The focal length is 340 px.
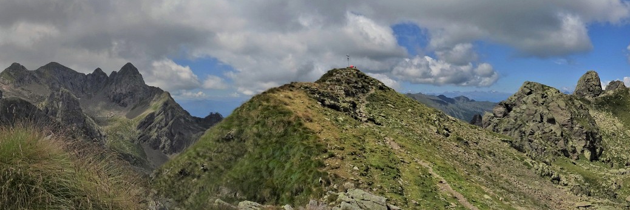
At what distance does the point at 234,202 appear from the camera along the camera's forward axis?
2912 centimetres

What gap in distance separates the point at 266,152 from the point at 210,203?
1310 centimetres

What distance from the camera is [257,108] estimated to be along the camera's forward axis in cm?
4138

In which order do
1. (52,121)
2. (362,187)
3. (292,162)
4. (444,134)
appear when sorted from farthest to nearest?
(444,134) → (292,162) → (362,187) → (52,121)

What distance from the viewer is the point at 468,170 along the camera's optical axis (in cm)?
3798

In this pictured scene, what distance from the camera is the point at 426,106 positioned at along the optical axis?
6129cm

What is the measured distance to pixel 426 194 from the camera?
1113 inches

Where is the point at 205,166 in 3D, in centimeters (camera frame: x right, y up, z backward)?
(-1098, -618, -3423)

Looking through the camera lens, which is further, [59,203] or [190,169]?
[190,169]

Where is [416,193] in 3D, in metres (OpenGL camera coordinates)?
(8.21, -7.16, -28.06)

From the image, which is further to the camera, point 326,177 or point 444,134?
point 444,134

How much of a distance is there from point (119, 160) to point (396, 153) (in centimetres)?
2804

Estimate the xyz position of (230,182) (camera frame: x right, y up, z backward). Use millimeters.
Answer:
(-7748, -7188, -31539)

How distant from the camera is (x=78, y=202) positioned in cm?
838

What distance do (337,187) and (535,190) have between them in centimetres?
2929

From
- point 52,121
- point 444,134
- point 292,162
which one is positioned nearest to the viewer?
point 52,121

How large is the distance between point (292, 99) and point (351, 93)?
14093 mm

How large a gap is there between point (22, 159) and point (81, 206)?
5.96 ft

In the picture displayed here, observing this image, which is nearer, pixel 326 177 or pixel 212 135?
pixel 326 177

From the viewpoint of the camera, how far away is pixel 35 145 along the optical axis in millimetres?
8657

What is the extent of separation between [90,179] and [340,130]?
30172 mm

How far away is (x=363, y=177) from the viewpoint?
28.5 metres

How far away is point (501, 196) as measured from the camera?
109 ft
